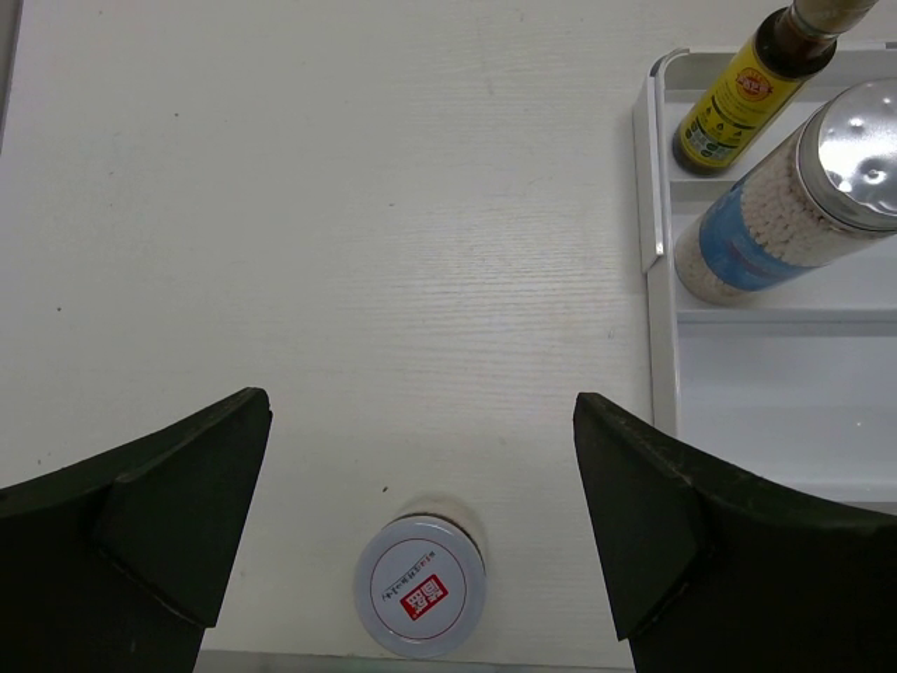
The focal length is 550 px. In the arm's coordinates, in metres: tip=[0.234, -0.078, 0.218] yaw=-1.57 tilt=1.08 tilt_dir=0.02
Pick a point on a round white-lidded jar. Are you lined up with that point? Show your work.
Round white-lidded jar: pixel (422, 567)
Where the gripper would land if it went straight down: (443, 432)
Offset right in the image ≈ -0.006 m
Offset up in the image ≈ -0.064 m
Image right, in the arm's axes = (cos(yaw), sin(yaw)) = (cos(-1.57), sin(-1.57)) = (0.001, -1.000)
Image up, in the arm's axes = (-sin(yaw), cos(yaw)) = (1.000, 0.001)
Move = offset right × image right + offset up × image up = -0.006 × (0.001, -1.000) + (-0.064) × (1.000, 0.001) = (-0.064, 0.006) m
Target = tip + move = (0.234, -0.078) + (-0.064, 0.006) = (0.170, -0.072) m
Distance to move = √((-0.064)² + 0.006²) = 0.064 m
Lined up (within 0.02 m)? 0.064 ≥ 0.02, so no
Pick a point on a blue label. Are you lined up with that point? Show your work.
Blue label: pixel (733, 255)
Where the gripper would land if it went straight down: (443, 432)
Offset right in the image ≈ 0.153 m
Offset up in the image ≈ 0.087 m
Image right, in the arm's axes = (cos(yaw), sin(yaw)) = (cos(-1.57), sin(-1.57)) = (0.001, -1.000)
Image up, in the arm's axes = (-sin(yaw), cos(yaw)) = (1.000, 0.001)
Move = offset right × image right + offset up × image up = 0.153 × (0.001, -1.000) + 0.087 × (1.000, 0.001) = (0.087, -0.153) m
Target = tip + move = (0.234, -0.078) + (0.087, -0.153) = (0.321, -0.231) m
Distance to move = √(0.087² + (-0.153)²) = 0.176 m
Lined up (within 0.02 m)? 0.176 ≥ 0.02, so no
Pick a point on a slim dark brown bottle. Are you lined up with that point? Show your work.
Slim dark brown bottle: pixel (792, 45)
Where the gripper would land if it went straight down: (443, 432)
Offset right in the image ≈ 0.163 m
Offset up in the image ≈ 0.169 m
Image right, in the arm's axes = (cos(yaw), sin(yaw)) = (cos(-1.57), sin(-1.57)) = (0.001, -1.000)
Image up, in the arm's axes = (-sin(yaw), cos(yaw)) = (1.000, 0.001)
Move = offset right × image right + offset up × image up = 0.163 × (0.001, -1.000) + 0.169 × (1.000, 0.001) = (0.169, -0.163) m
Target = tip + move = (0.234, -0.078) + (0.169, -0.163) = (0.403, -0.241) m
Distance to move = √(0.169² + (-0.163)²) = 0.235 m
Lined up (within 0.02 m)? 0.235 ≥ 0.02, so no
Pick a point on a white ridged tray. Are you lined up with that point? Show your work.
White ridged tray: pixel (779, 384)
Where the gripper would land if it went straight down: (443, 432)
Offset right in the image ≈ 0.210 m
Offset up in the image ≈ 0.029 m
Image right, in the arm's axes = (cos(yaw), sin(yaw)) = (cos(-1.57), sin(-1.57)) = (0.001, -1.000)
Image up, in the arm's axes = (-sin(yaw), cos(yaw)) = (1.000, 0.001)
Move = offset right × image right + offset up × image up = 0.210 × (0.001, -1.000) + 0.029 × (1.000, 0.001) = (0.029, -0.210) m
Target = tip + move = (0.234, -0.078) + (0.029, -0.210) = (0.263, -0.288) m
Distance to move = √(0.029² + (-0.210)²) = 0.212 m
Lined up (within 0.02 m)? 0.212 ≥ 0.02, so no
